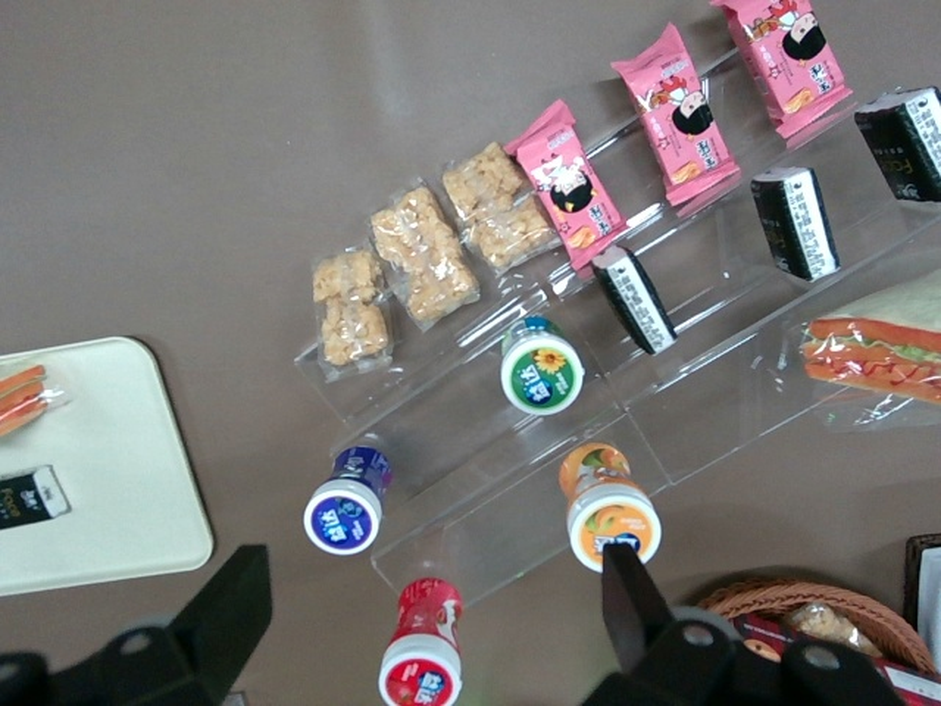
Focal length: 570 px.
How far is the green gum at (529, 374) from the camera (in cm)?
39.2
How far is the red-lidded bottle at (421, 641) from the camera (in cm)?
39.4
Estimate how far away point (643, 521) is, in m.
0.342
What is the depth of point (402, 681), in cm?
37.5
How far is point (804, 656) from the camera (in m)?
0.089
